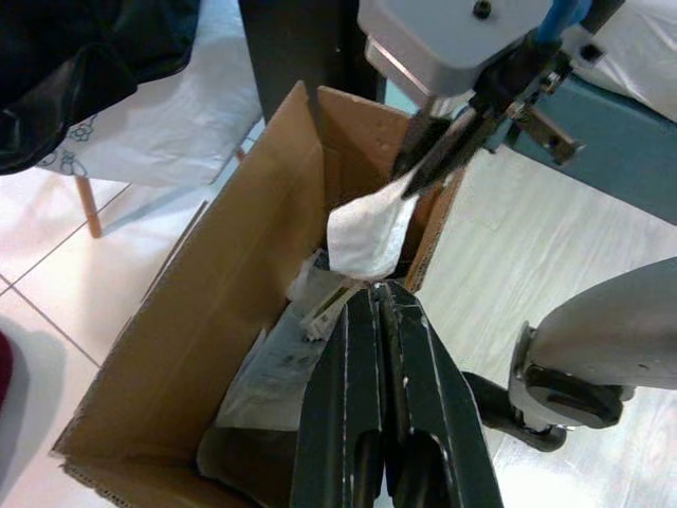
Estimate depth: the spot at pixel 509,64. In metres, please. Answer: 0.132 metres
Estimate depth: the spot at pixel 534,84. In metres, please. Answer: 0.142 metres
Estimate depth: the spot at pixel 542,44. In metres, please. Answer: 0.127 metres
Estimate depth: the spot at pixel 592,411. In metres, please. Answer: 0.345 metres
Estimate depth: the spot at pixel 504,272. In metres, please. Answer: 0.815 metres
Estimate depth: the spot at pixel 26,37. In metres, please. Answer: 0.409 metres
